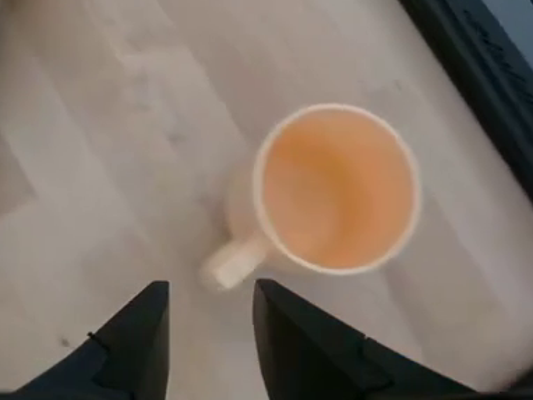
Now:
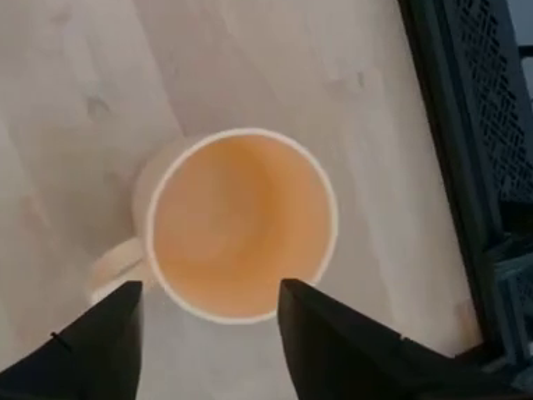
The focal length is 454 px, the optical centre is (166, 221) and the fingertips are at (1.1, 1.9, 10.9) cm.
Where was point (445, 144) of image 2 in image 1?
[495, 131]
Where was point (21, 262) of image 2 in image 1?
[132, 284]
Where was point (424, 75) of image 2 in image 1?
[457, 78]
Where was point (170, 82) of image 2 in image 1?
[236, 113]
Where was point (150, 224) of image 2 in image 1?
[260, 209]
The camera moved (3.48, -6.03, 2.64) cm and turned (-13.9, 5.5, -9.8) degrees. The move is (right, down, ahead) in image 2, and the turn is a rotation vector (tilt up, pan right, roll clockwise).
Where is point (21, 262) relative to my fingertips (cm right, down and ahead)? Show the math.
Same point in image 1: (132, 284)
Lens distortion: small
With the camera's turn undone = (132, 284) rotated by (13.9, -5.5, 9.8) degrees = (87, 163)
Disparity in y = 163 − 262 = -99 px
Pixels from centre = 163 − 221 = -58 px
Depth = (focal length × move down − pixels from centre × move ahead) ÷ disparity = (454 × (-6.03) − (-58) × 2.64) ÷ (-99) = (-2737.62 − (-153.12)) ÷ (-99) = -2584.5 ÷ (-99) = 26.1 cm
Right of the camera = (x − centre x) × depth ÷ focal length = (21 − 166) × 26.1 ÷ 454 = -8.3 cm
Down from the camera = (y − centre y) × depth ÷ focal length = (262 − 221) × 26.1 ÷ 454 = 2.4 cm
Offset = (right, down, depth) − fingertips = (-8.3, 2.4, 26.1) − (1.1, 1.9, 10.9) = (-9.4, 0.5, 15.2) cm
Between the fingers? no
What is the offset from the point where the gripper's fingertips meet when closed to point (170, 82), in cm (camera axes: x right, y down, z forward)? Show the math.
Same point in image 1: (236, 113)
Lens distortion: small
With the camera's turn undone = (236, 113) rotated by (13.9, -5.5, 9.8) degrees = (225, 1)
Disparity in y = 1 − 82 = -81 px
Pixels from centre = 1 − 221 = -220 px
Depth = (focal length × move down − pixels from centre × move ahead) ÷ disparity = (454 × (-6.03) − (-220) × 2.64) ÷ (-81) = (-2737.62 − (-580.8)) ÷ (-81) = -2156.82 ÷ (-81) = 26.6 cm
Right of the camera = (x − centre x) × depth ÷ focal length = (170 − 166) × 26.6 ÷ 454 = 0.2 cm
Down from the camera = (y − centre y) × depth ÷ focal length = (82 − 221) × 26.6 ÷ 454 = -8.1 cm
Offset = (right, down, depth) − fingertips = (0.2, -8.1, 26.6) − (1.1, 1.9, 10.9) = (-0.9, -10.0, 15.7) cm
Between the fingers? no
